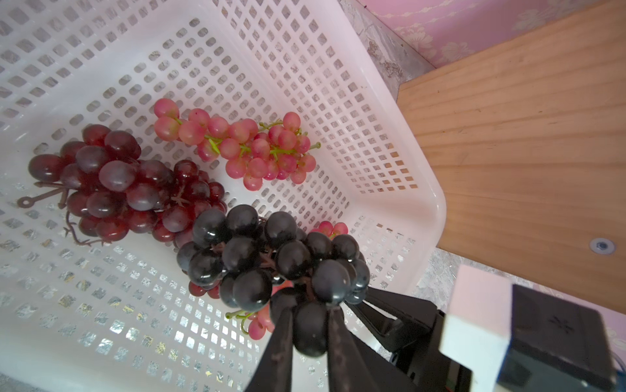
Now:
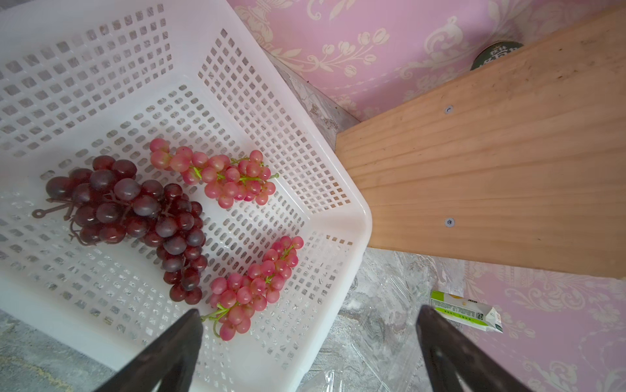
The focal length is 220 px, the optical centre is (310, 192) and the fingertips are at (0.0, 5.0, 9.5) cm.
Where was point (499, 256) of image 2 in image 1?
out of view
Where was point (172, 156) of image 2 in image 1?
[183, 123]
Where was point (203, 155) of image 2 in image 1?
[221, 121]
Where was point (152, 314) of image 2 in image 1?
[179, 314]
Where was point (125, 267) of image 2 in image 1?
[140, 257]
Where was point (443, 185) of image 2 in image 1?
[597, 181]
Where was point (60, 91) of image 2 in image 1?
[11, 32]
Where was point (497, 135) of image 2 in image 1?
out of view
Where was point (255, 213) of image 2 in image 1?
[290, 193]
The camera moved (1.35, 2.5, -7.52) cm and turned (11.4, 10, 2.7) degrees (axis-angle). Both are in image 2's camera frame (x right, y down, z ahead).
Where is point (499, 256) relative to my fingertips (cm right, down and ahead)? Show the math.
Match in image 1: out of view, so can't triangulate
Depth by eye ≈ 20.2 cm
Right of the camera ≈ 17.4 cm
Down from the camera ≈ 5.5 cm
From the fingertips = (right, down, depth) - fingertips = (17.4, 5.5, 20.2) - (0.0, 5.0, 9.5) = (17.4, 0.5, 10.7) cm
Is that point where the fingertips would close? no
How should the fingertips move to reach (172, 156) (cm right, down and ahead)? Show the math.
Match in image 1: (183, 123)
Lens distortion: small
With the camera's turn undone = (183, 123) rotated by (-11.4, -10, -2.7) degrees = (130, 171)
Parallax in x = 130 - 172 = -42 px
Pixels from centre = 130 - 310 = -180 px
Depth = (focal length · move right - pixels from centre · move ahead) / parallax = (220 · 1.35 - (-180) · (-7.52)) / (-42) = (297 - 1353.6) / (-42) = -1056.6 / (-42) = 25.2 cm
Right of the camera ≈ -15.8 cm
Down from the camera ≈ -3.9 cm
From the fingertips = (right, down, depth) - fingertips = (-15.8, -3.9, 25.2) - (0.0, 5.0, 9.5) = (-15.8, -8.9, 15.7) cm
Is that point where the fingertips would close? no
